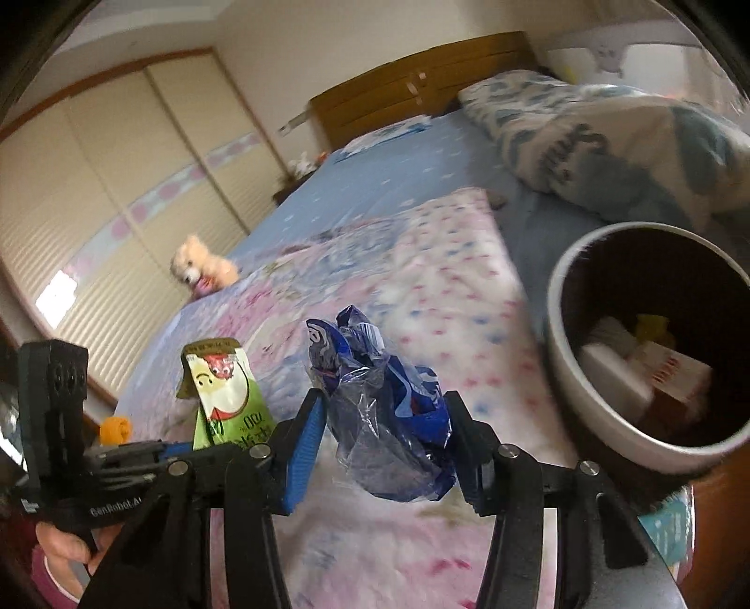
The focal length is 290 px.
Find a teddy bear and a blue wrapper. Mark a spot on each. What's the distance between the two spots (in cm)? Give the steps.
Teddy bear: at (204, 271), depth ≈ 62.1 cm
Blue wrapper: at (389, 421), depth ≈ 9.0 cm
Offset across the image ≈ 47.4 cm
Depth offset = 62.1 − 9.0 = 53.1 cm
Straight-line distance = √(offset across the image² + depth offset²) = √(47.4² + 53.1²) = 71.2 cm
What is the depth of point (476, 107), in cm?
107.2
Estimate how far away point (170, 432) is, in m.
0.286
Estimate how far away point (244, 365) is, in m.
0.197
